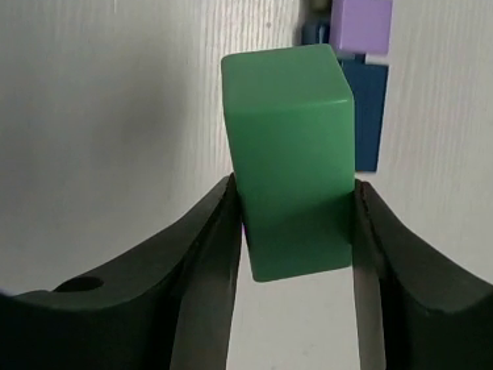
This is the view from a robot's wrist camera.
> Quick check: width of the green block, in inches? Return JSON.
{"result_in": 1.2}
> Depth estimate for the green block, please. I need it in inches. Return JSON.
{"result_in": 4.9}
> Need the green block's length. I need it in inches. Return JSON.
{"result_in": 2.6}
